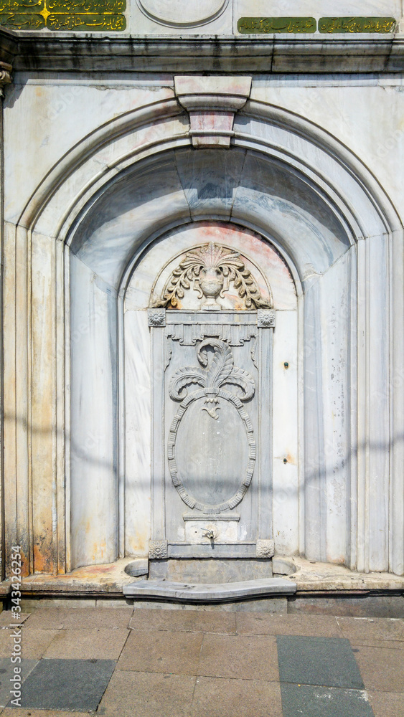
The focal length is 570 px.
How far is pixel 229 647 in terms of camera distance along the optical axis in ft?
13.1

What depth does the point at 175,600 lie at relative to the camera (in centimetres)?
452

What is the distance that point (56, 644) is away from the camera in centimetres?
401

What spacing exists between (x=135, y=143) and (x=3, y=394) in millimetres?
2322

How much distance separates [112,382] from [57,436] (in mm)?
714

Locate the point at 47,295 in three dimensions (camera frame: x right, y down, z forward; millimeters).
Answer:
(-1264, -512, 4688)

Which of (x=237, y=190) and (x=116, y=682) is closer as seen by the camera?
(x=116, y=682)

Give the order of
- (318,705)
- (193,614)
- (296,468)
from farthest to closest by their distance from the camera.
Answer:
(296,468), (193,614), (318,705)

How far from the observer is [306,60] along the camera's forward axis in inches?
180

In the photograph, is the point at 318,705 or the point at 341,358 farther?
the point at 341,358

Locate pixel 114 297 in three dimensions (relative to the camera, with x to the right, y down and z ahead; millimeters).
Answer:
(-794, -556, 5211)

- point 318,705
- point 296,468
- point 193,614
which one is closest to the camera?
point 318,705

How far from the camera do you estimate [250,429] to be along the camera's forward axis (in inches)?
207

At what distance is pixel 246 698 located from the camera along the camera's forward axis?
3445mm

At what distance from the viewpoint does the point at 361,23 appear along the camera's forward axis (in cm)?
460

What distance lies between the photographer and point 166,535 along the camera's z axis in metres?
5.24

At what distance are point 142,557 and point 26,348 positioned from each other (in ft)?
7.13

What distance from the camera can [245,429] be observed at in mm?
5273

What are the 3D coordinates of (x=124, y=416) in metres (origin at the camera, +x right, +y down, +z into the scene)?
(-0.71, 0.54, 5.29)

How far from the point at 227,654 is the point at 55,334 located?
2.72 m

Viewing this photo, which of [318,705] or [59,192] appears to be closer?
[318,705]

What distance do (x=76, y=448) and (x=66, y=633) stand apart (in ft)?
4.78

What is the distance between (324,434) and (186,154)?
2.70 metres
